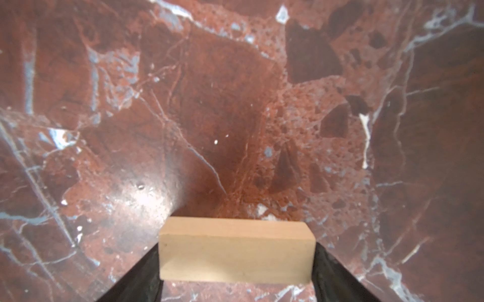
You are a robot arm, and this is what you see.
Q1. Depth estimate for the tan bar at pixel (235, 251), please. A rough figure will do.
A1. approx. 8 cm

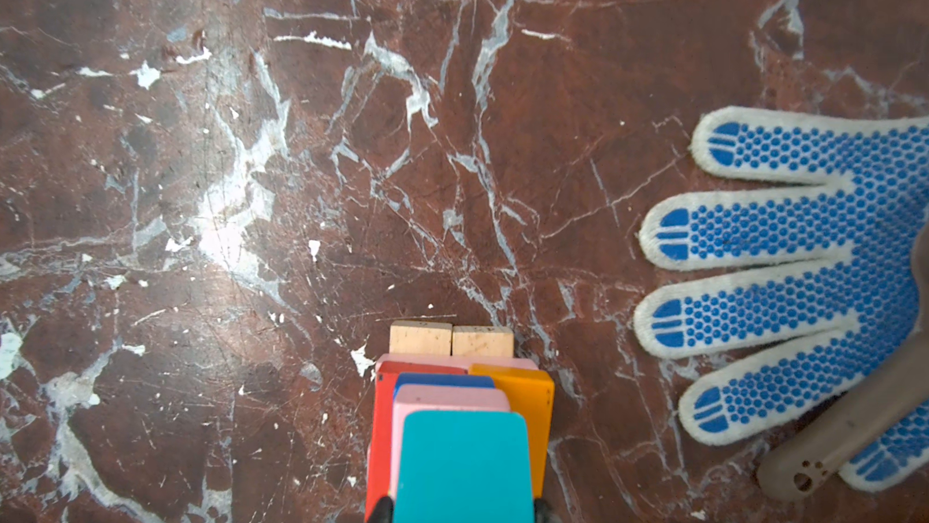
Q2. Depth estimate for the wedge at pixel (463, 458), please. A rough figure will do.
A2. approx. 9 cm

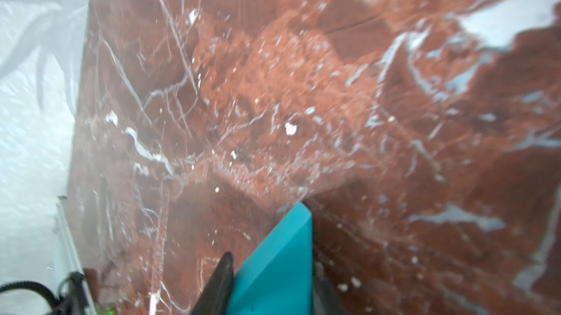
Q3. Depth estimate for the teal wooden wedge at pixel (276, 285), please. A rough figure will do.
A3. approx. 7 cm

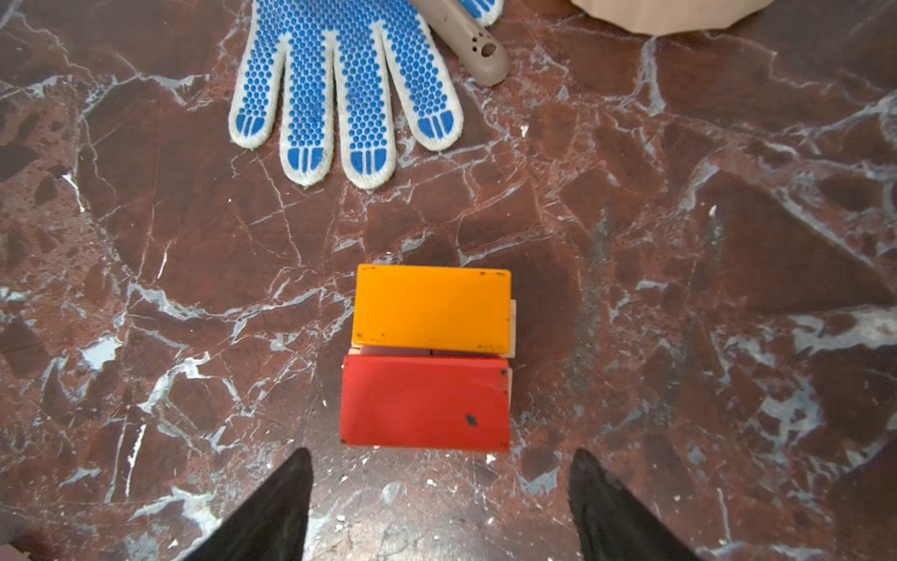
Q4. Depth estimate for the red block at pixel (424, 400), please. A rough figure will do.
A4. approx. 11 cm

